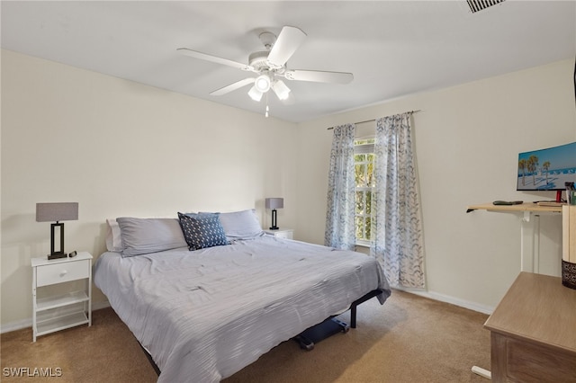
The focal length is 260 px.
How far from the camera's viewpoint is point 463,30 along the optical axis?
78.0 inches

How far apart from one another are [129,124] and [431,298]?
163 inches

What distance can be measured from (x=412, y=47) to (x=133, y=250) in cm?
317

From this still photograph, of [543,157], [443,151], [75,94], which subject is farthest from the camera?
[443,151]

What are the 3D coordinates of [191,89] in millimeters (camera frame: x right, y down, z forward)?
(-1201, -1268, 3246)

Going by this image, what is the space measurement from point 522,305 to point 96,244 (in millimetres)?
3470

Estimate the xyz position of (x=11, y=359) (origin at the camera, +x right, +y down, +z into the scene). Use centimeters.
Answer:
(-207, 125, 195)

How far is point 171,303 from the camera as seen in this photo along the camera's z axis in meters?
1.50

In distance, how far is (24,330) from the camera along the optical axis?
7.75 ft

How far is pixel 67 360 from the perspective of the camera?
1949mm

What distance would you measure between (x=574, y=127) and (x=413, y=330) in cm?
237

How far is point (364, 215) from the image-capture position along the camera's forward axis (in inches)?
158

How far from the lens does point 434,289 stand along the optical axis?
3193 mm

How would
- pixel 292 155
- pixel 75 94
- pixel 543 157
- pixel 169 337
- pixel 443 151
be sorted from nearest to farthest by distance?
pixel 169 337, pixel 543 157, pixel 75 94, pixel 443 151, pixel 292 155

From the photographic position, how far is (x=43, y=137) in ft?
8.22

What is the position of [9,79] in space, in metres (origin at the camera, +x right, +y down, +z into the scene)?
(-2.51, -1.01, 2.35)

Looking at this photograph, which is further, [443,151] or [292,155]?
[292,155]

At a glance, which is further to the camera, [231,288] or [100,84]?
[100,84]

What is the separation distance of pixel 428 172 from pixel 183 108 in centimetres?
325

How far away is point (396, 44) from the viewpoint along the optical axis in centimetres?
219

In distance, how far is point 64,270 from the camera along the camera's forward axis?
7.64ft

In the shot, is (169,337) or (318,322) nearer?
(169,337)

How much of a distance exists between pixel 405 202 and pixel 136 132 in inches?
134
